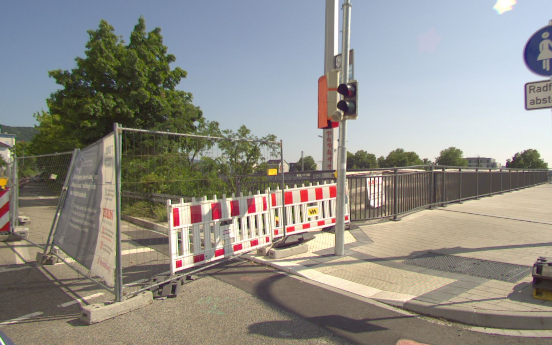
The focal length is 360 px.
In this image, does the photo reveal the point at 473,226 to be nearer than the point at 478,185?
Yes

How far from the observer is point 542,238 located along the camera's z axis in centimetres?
692

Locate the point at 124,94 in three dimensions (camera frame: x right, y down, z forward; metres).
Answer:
(-9.32, -4.70, 22.83)

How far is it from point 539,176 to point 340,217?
30.0 meters

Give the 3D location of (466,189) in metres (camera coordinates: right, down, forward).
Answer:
(7.18, 0.62, 13.42)

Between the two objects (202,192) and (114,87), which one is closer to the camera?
(202,192)

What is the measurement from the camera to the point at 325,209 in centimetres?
944

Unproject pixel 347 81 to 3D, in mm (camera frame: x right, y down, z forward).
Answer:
(1206, -1494, 6078)

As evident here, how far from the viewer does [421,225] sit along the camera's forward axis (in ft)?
28.2

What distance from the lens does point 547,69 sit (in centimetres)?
401

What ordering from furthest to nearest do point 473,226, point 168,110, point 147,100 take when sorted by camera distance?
1. point 168,110
2. point 147,100
3. point 473,226

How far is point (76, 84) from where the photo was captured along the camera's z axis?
2207cm

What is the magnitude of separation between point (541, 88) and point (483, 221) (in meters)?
5.69

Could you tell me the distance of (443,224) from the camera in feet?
28.0

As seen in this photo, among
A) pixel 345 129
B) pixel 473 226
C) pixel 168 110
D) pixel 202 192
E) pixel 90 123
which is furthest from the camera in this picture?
pixel 90 123

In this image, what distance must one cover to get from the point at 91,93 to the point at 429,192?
19.0 metres

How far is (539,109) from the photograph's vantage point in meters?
4.16

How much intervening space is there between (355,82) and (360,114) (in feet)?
1.70

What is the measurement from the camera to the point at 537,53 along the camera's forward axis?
13.4 feet

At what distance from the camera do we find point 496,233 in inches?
298

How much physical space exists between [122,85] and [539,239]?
20.0 metres

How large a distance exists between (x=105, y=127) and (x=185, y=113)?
198 inches

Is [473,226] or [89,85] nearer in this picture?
[473,226]
